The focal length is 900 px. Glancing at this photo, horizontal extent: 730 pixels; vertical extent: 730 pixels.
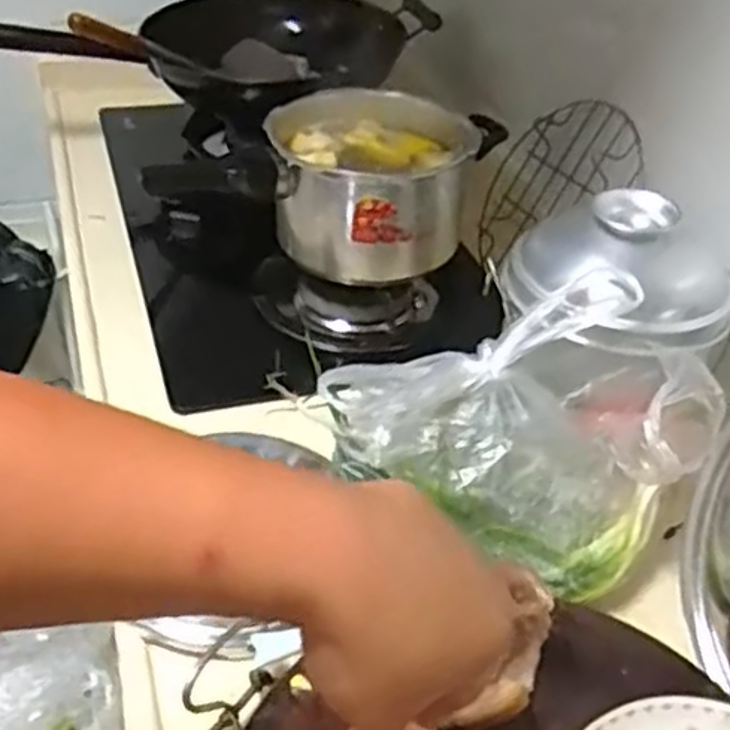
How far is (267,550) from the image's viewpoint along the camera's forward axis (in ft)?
1.023

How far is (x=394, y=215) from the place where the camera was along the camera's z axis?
0.887 meters

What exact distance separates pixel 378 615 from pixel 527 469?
38.3 cm

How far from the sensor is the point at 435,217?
90.2 cm

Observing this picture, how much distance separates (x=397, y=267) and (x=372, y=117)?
0.185 metres

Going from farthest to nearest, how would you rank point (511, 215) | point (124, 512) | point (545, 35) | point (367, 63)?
point (545, 35) → point (367, 63) → point (511, 215) → point (124, 512)

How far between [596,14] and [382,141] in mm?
831

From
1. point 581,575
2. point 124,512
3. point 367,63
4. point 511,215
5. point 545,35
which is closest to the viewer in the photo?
point 124,512

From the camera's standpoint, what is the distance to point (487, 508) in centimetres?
68.6

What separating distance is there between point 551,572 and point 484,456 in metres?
0.102

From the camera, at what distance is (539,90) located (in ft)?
5.640

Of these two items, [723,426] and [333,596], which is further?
[723,426]

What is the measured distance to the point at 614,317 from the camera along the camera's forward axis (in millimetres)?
689

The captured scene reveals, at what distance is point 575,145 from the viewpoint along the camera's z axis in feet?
3.406

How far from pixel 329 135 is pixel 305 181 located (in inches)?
4.00

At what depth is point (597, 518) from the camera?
27.36 inches

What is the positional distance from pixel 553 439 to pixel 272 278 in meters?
0.483

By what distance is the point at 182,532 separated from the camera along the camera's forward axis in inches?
11.93

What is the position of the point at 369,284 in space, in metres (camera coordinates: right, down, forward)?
(0.005, -0.084, 0.945)

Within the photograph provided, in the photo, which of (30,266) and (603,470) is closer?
(603,470)

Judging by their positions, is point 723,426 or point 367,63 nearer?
point 723,426

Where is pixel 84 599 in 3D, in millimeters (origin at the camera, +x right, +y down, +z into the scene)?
(-97, 81, 312)

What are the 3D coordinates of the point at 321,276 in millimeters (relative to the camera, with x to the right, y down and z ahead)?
(-45, -92, 943)
